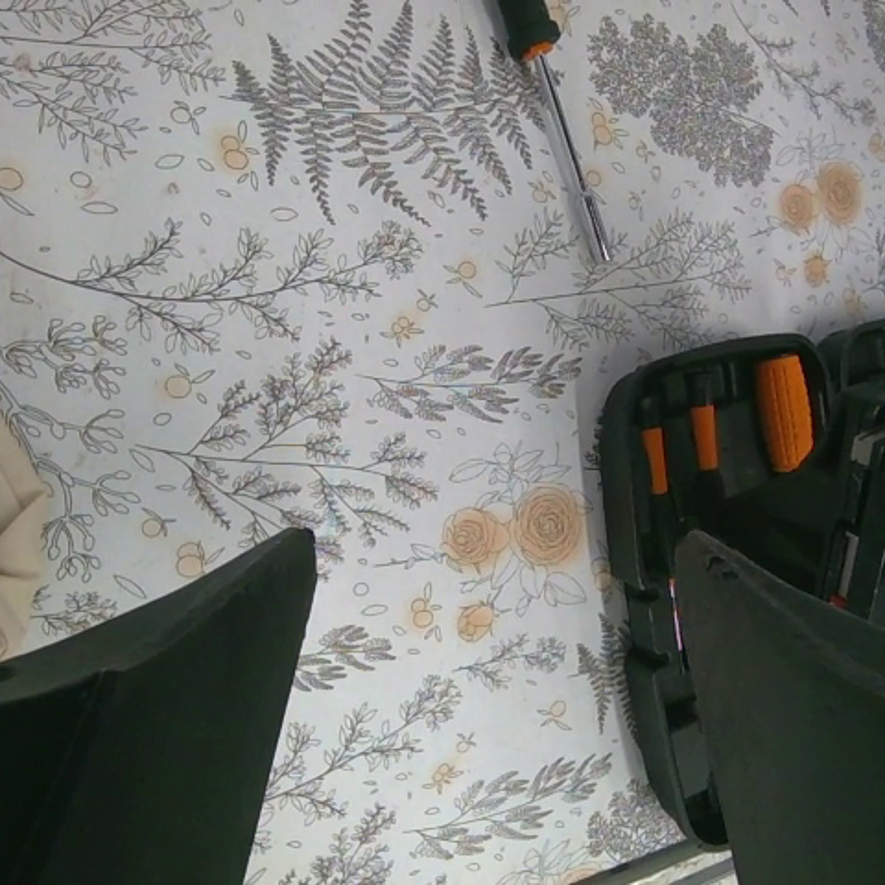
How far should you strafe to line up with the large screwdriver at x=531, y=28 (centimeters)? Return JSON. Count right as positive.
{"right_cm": 1.5}

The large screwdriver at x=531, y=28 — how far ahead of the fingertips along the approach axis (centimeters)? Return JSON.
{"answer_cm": 27.3}

